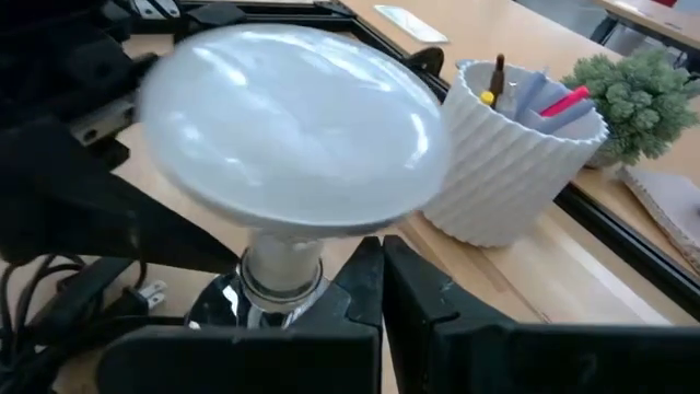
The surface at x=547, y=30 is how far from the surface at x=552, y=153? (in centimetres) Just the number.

95.7

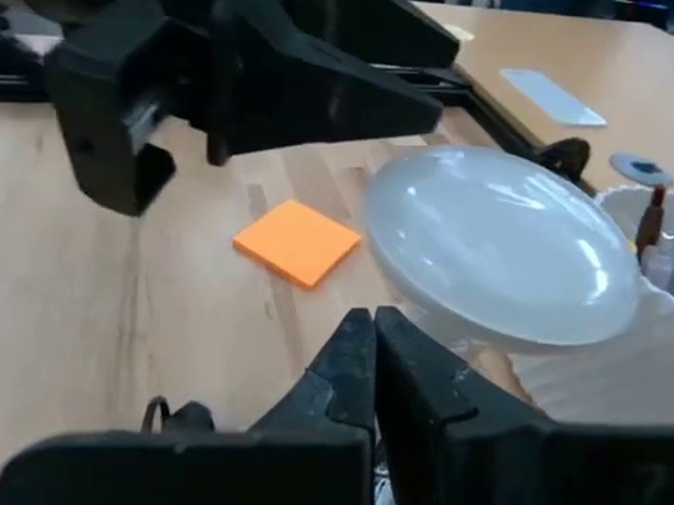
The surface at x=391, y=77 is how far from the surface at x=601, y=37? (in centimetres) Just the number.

116.6

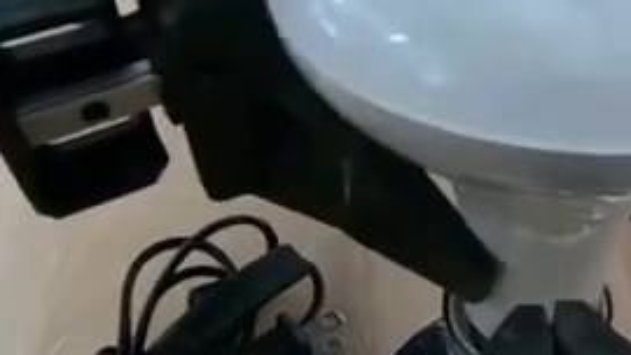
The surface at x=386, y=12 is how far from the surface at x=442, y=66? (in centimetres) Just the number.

1.3

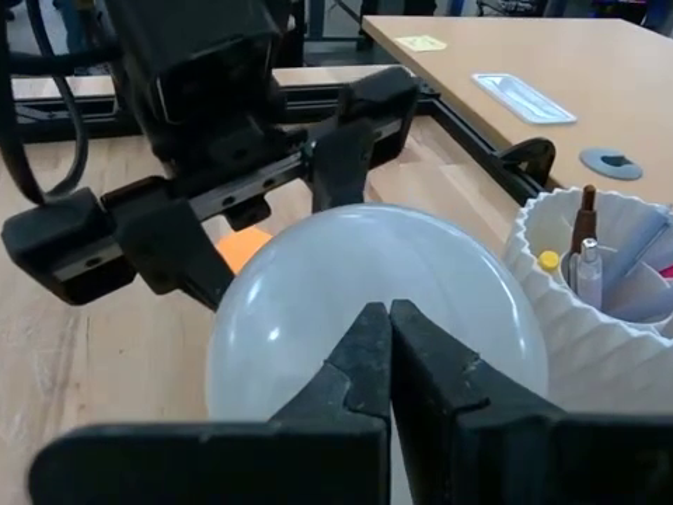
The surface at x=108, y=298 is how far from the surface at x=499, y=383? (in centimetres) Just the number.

33.3

